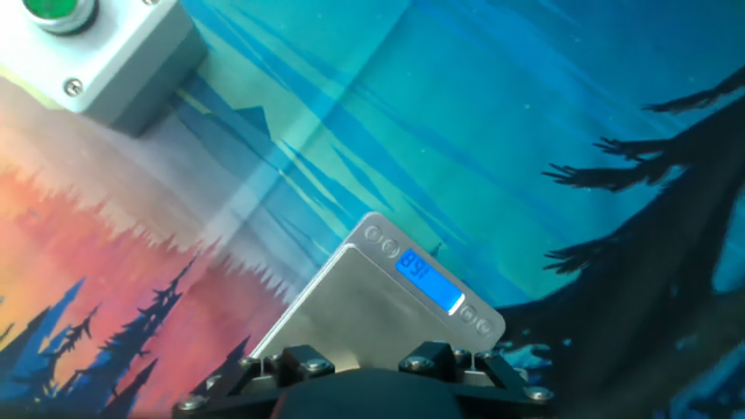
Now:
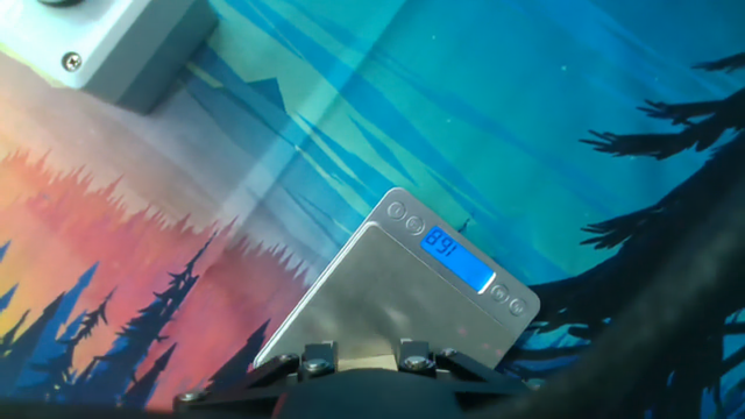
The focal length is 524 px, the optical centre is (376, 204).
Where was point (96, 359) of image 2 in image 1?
[77, 372]
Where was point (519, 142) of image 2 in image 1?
[488, 173]
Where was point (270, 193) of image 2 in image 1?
[254, 215]
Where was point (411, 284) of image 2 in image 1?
[385, 303]
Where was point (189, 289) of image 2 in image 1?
[172, 305]
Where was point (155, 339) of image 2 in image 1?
[137, 353]
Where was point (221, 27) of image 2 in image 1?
[211, 57]
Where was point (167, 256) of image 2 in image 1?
[152, 273]
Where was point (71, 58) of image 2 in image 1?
[73, 84]
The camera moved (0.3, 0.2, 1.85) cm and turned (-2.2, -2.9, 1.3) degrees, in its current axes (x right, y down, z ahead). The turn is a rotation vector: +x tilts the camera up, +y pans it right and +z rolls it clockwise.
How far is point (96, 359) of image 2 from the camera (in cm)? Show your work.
Same point in image 1: (77, 372)
Lens distortion: small
Corrected for the turn = (77, 372) rotated by (2.2, 2.9, -1.3) degrees = (118, 352)
Disparity in x = 118 − 96 = 22 px
Pixels from centre = 118 − 376 = -258 px
Depth = (focal length × move right − pixels from centre × move ahead) / disparity = (524 × 0.3 − (-258) × 1.85) / 22 = (157.2 − (-477.3)) / 22 = 634.5 / 22 = 28.8 cm
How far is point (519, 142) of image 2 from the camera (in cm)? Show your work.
Same point in image 1: (488, 173)
Lens distortion: small
Corrected for the turn = (488, 173) rotated by (2.2, 2.9, -1.3) degrees = (515, 149)
Disparity in y = 149 − 142 = 7 px, too small to triangulate
Estimated depth ≈ 29.0 cm
